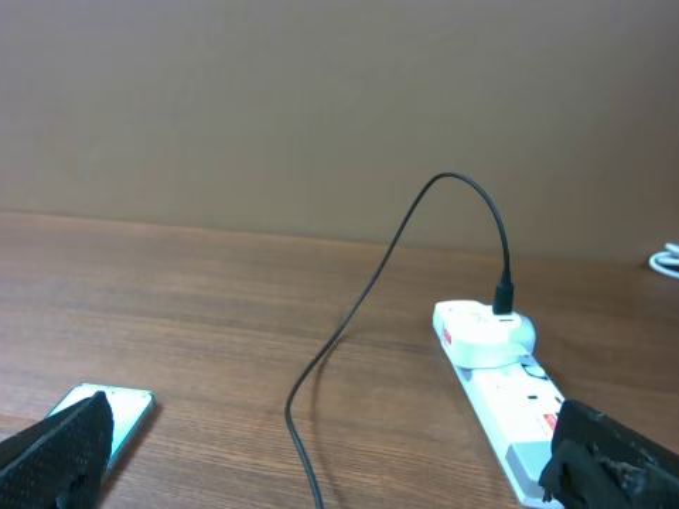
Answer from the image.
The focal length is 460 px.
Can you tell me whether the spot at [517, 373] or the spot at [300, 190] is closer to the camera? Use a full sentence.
The spot at [517, 373] and the spot at [300, 190] differ in depth, and the closer of them is the spot at [517, 373].

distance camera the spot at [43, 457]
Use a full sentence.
Seen from the camera, the spot at [43, 457] lies at a depth of 2.9 in.

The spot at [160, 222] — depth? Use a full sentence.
The spot at [160, 222] appears at a camera distance of 26.7 in.

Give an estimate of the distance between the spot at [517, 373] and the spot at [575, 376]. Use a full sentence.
The direct distance between the spot at [517, 373] and the spot at [575, 376] works out to 3.1 in.

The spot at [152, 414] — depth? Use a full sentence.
The camera is separated from the spot at [152, 414] by 13.3 in.

